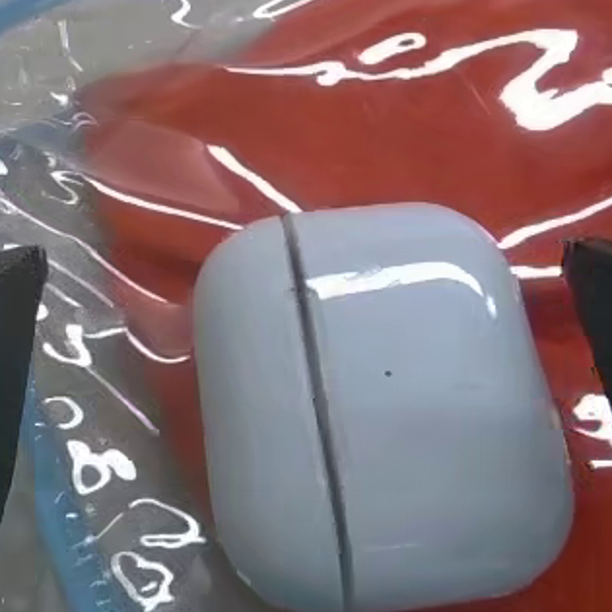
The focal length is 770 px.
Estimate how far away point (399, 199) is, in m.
0.129
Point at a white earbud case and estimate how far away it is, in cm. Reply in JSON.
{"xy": [379, 395], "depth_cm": 9.3}
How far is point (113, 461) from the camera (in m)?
0.115
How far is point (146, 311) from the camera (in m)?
0.128
